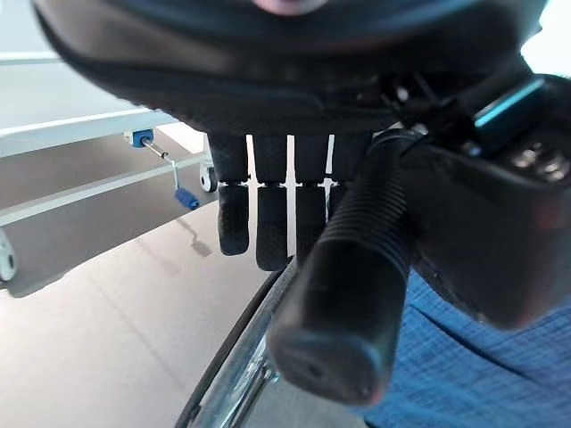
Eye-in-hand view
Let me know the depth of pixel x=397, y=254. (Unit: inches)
3.1
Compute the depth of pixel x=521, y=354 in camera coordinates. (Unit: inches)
8.7
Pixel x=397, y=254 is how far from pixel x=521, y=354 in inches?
9.1
